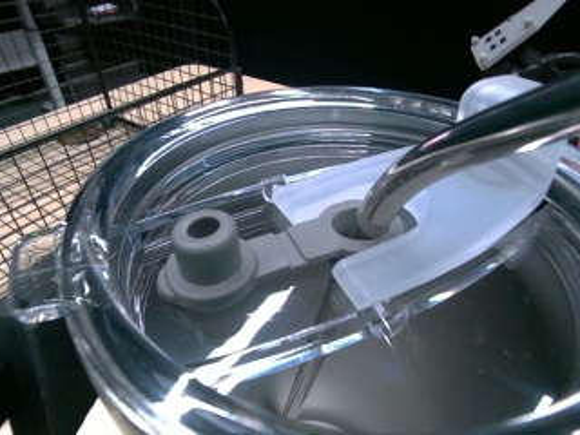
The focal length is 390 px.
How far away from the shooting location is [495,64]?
276 mm

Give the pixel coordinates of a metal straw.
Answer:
(530, 109)

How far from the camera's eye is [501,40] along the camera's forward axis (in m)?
0.27

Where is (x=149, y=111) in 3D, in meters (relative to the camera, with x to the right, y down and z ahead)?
(-0.165, -0.124, 0.464)

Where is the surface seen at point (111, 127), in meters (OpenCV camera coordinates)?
(-0.193, -0.097, 0.429)

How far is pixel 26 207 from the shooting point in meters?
0.32

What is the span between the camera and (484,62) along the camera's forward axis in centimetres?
26.9

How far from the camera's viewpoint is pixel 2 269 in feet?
0.88

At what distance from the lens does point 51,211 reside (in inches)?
12.50

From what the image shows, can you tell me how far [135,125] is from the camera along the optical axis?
1.422 feet

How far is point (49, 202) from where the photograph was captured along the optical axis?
1.069ft
